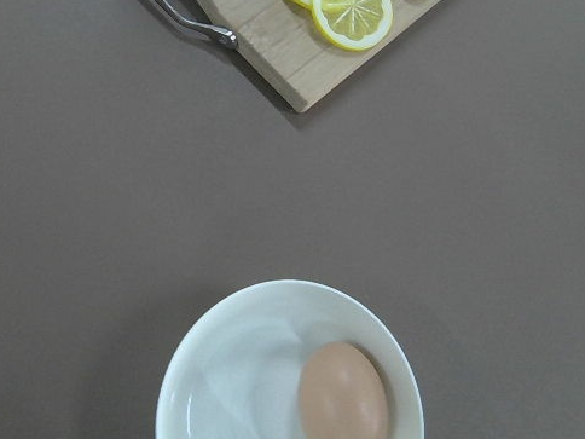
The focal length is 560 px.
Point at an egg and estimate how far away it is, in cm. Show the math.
Location: (342, 397)
Edge pixels: (299, 400), (386, 400)
Apparent size = 386 − 299 = 87 px
Real size ≈ 4.1 cm
Distance from the camera = focal length × real size / apparent size = 560 × 4.1 / 87 = 26.4 cm
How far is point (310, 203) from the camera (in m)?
0.335
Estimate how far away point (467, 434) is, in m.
0.303
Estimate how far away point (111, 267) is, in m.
0.299
